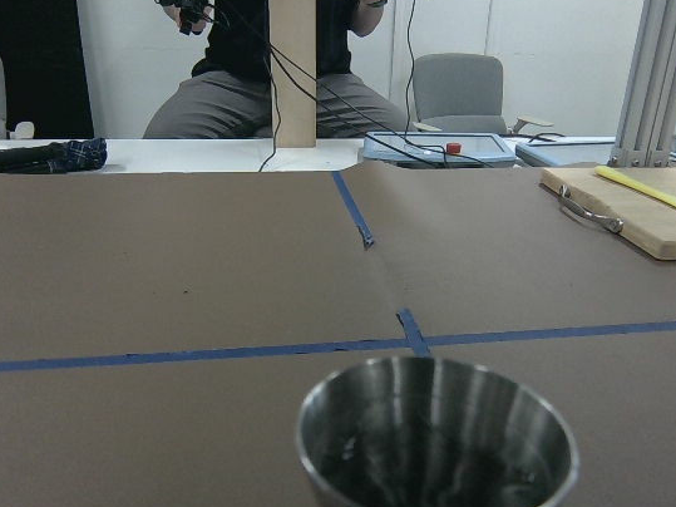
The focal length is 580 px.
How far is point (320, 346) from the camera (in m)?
0.348
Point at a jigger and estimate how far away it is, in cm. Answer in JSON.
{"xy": [435, 459], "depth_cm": 13.1}
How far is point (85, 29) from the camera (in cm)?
223.2
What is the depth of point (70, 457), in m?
0.258
